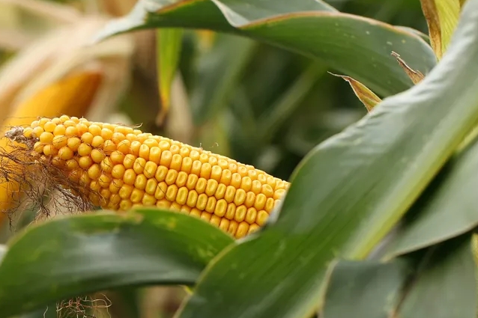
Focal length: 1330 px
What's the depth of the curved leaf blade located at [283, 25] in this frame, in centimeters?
67.2 centimeters
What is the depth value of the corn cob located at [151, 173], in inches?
25.3 inches
